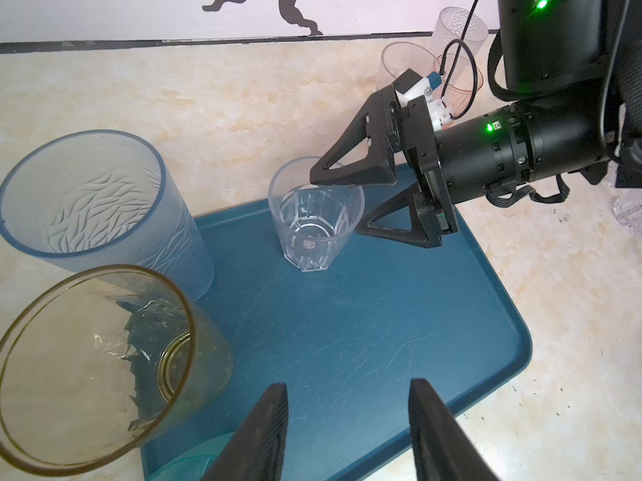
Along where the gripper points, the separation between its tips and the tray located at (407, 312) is 7.1 inches.
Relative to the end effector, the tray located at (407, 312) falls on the right.
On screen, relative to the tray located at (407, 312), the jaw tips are lower.
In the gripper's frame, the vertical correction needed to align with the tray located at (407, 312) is 4.7 inches down.
